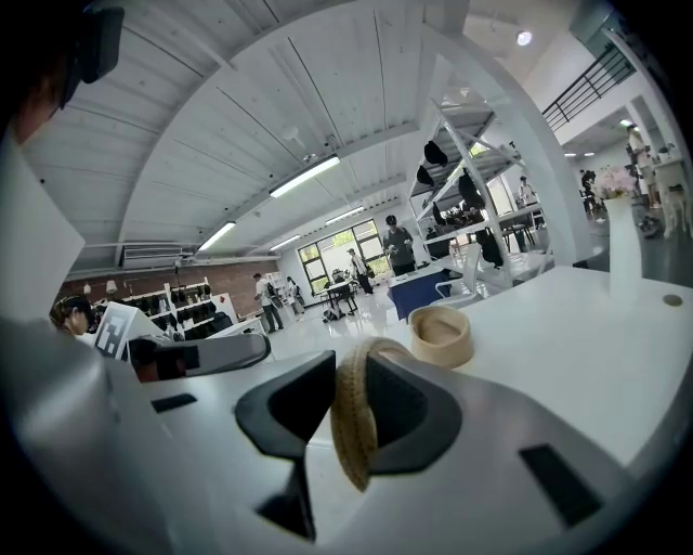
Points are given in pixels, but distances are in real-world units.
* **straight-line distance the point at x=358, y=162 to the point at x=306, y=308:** 4.25 m
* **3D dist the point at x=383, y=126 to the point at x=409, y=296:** 2.52 m
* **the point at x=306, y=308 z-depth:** 5.04 m
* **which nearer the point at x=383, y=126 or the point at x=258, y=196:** the point at x=383, y=126
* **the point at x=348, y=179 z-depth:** 3.34 m
